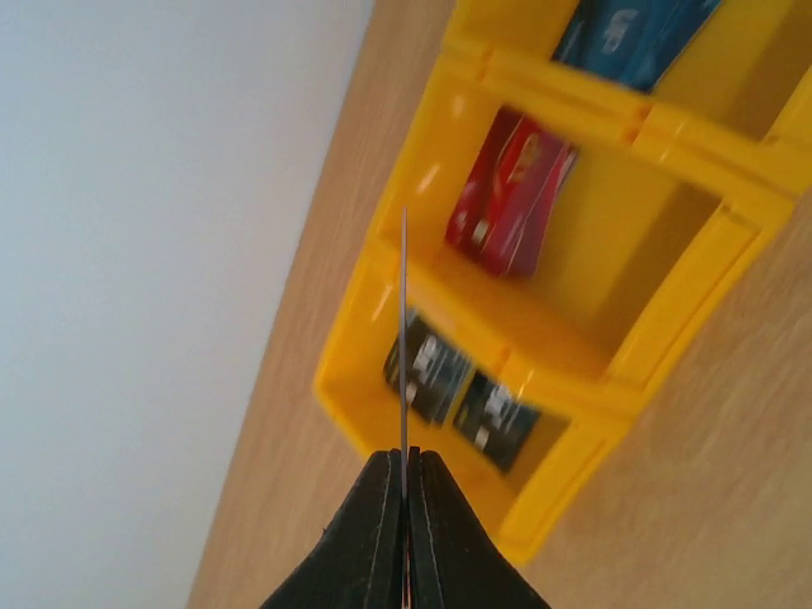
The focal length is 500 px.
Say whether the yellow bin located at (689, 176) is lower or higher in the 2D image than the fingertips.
higher
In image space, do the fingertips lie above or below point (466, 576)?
above
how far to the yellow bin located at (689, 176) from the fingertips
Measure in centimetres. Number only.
17.3
